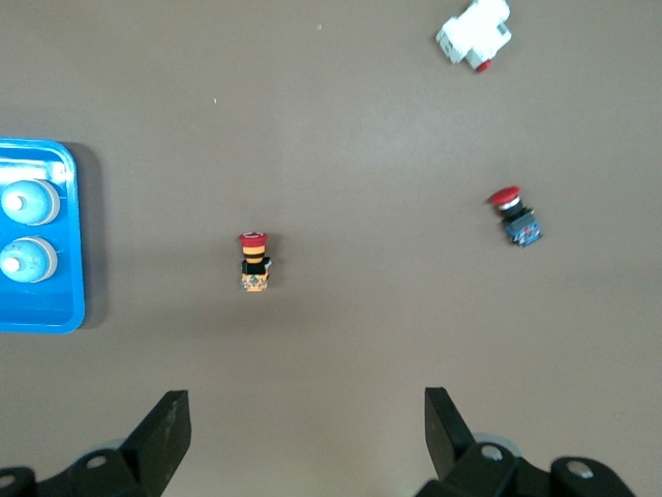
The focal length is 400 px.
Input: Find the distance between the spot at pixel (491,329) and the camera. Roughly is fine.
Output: 59 cm
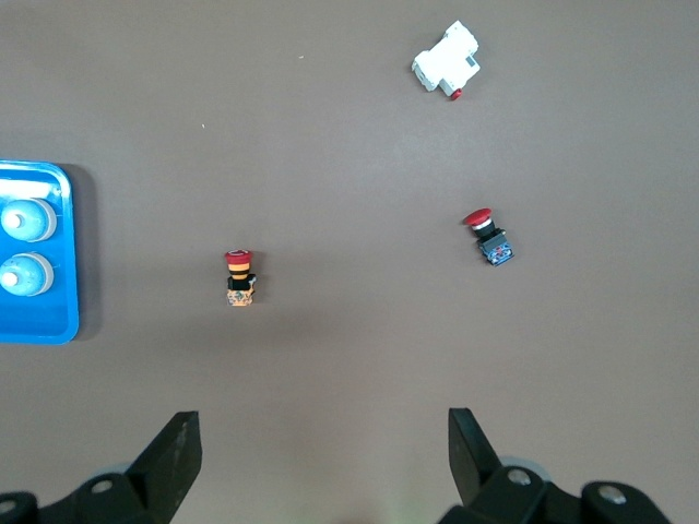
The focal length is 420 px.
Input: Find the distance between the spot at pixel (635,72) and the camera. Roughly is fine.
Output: 58 cm
